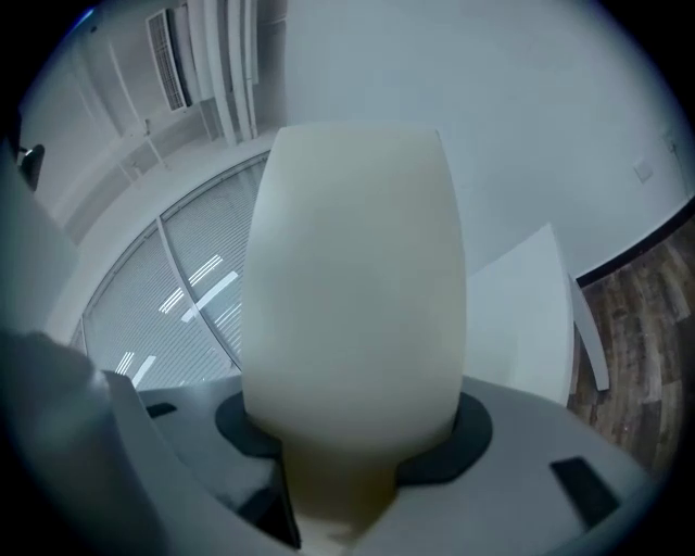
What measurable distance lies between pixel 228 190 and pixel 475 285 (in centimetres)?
145.0

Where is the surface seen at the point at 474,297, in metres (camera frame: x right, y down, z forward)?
(0.367, 0.051, 0.415)

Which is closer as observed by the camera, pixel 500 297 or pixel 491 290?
pixel 500 297

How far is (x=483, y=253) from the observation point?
0.702 m

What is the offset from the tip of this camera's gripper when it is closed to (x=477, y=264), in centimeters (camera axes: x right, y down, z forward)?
(71.1, -13.6, 66.4)

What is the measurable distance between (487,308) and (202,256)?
118.5 centimetres

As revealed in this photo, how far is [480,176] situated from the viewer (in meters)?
0.520

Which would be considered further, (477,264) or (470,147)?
(477,264)

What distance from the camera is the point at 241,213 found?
0.835 metres

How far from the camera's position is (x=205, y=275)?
671 millimetres

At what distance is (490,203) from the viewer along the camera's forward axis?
556 mm

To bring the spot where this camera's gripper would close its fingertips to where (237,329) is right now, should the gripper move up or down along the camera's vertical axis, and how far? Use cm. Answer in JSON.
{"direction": "down", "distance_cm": 16.2}

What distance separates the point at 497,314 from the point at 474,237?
1.963 feet

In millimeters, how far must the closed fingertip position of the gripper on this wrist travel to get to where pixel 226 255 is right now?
894

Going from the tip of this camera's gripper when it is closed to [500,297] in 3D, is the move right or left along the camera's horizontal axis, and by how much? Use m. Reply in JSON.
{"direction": "right", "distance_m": 0.357}

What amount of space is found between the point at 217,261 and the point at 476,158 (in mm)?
1281

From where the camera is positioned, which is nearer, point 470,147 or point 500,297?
point 500,297

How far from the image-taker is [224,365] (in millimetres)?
537

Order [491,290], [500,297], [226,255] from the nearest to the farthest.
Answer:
1. [500,297]
2. [491,290]
3. [226,255]

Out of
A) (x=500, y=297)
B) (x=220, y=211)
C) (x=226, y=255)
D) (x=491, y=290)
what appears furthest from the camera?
(x=220, y=211)

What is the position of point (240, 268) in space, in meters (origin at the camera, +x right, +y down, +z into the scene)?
(-0.525, -0.052, 0.714)

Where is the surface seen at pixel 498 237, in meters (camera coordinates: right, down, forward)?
(0.706, -0.199, 0.605)

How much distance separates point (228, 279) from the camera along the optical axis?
68.4 cm

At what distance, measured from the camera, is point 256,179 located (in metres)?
0.964

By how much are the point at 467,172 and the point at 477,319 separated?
2.079 ft

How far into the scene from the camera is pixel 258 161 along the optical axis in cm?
107.0

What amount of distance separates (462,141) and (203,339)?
1.377 m
